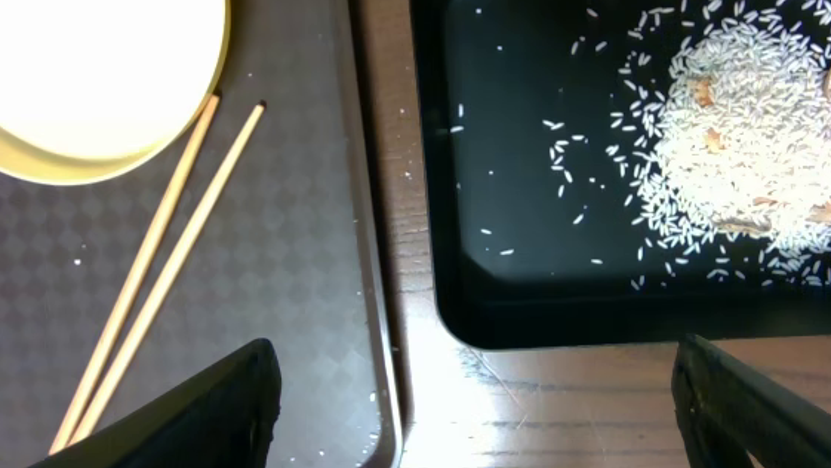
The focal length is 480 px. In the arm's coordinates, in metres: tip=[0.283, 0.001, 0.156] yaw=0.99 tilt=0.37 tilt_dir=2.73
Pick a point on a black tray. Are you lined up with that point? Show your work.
Black tray: pixel (535, 296)
Where the gripper would land: (488, 249)
Error right in the image ≈ 0.026 m
Error up in the image ≈ -0.026 m
Image right, in the arm's axes = (cos(yaw), sin(yaw)) = (cos(0.99), sin(0.99)) = (0.549, 0.836)
Image up, in the arm's axes = (-sin(yaw), cos(yaw)) = (-0.836, 0.549)
Move = error right · image right + error up · image up = 0.026 · (0.549, 0.836) + (-0.026) · (-0.836, 0.549) = (0.036, 0.007) m
New position = tip + move = (0.283, 0.001) + (0.036, 0.007) = (0.319, 0.008) m
Length of the move = √(0.036² + 0.007²) = 0.037 m
Lined up (within 0.02 m)? 0.037 ≥ 0.02, so no
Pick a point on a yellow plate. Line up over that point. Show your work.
Yellow plate: pixel (113, 25)
Where the gripper would land: (488, 249)
Error right in the image ≈ -0.207 m
Error up in the image ≈ 0.122 m
Image right, in the arm's axes = (cos(yaw), sin(yaw)) = (cos(0.99), sin(0.99)) = (0.549, 0.836)
Image up, in the arm's axes = (-sin(yaw), cos(yaw)) = (-0.836, 0.549)
Move = error right · image right + error up · image up = -0.207 · (0.549, 0.836) + 0.122 · (-0.836, 0.549) = (-0.216, -0.106) m
New position = tip + move = (0.283, 0.001) + (-0.216, -0.106) = (0.067, -0.105) m
Length of the move = √((-0.216)² + (-0.106)²) = 0.241 m
Already lined up (within 0.02 m)? 0.241 ≥ 0.02, so no
